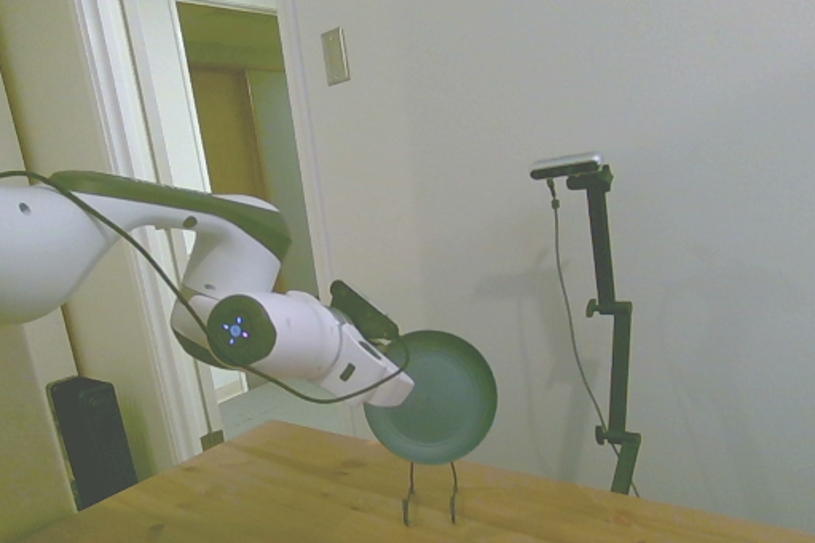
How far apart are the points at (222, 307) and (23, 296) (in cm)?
17.0
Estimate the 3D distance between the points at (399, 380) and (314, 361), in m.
0.116
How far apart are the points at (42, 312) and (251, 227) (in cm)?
22.0
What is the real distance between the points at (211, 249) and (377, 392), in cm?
24.3
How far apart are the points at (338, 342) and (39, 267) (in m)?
0.306
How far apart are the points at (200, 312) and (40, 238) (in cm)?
17.5
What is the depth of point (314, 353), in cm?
64.6
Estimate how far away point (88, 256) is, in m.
0.521
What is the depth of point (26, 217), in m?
0.481
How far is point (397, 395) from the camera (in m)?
0.746
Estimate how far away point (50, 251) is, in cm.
49.1
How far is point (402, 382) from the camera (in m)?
0.735
